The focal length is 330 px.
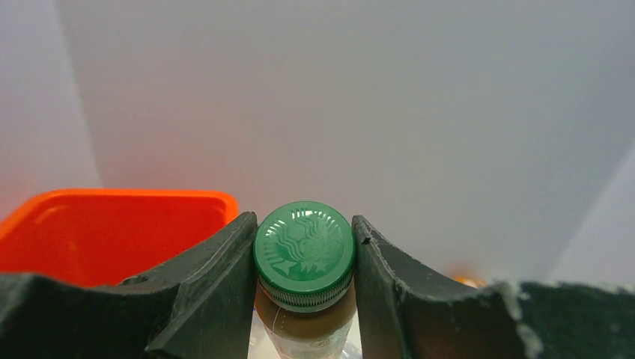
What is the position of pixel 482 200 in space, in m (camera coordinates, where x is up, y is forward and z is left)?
(-0.042, 0.792, -0.410)

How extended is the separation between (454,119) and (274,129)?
376mm

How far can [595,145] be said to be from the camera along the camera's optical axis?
73.8 centimetres

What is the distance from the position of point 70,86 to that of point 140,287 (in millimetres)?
659

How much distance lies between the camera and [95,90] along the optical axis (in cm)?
58.1

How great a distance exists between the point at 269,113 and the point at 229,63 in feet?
0.382

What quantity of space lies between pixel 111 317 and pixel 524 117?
81.5 centimetres

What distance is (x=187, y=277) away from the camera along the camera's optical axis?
2.94 inches

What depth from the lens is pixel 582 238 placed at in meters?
0.862

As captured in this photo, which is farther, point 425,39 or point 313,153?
point 313,153

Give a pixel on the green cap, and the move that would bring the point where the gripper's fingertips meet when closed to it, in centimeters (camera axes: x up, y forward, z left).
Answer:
(304, 247), offset (-0.6, -3.2, -0.1)

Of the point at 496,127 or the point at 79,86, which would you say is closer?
the point at 79,86

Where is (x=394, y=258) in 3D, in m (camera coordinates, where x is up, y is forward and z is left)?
(-0.021, 0.091, -0.022)

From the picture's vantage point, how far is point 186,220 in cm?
54.4

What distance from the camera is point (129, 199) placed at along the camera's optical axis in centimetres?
51.2

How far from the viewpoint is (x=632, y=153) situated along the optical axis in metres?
0.755

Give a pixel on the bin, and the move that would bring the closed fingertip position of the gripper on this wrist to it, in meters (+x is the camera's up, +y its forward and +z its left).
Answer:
(112,231), offset (-0.062, 0.377, 0.328)

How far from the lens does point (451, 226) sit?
82.4 centimetres

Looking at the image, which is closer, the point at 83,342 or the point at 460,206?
the point at 83,342
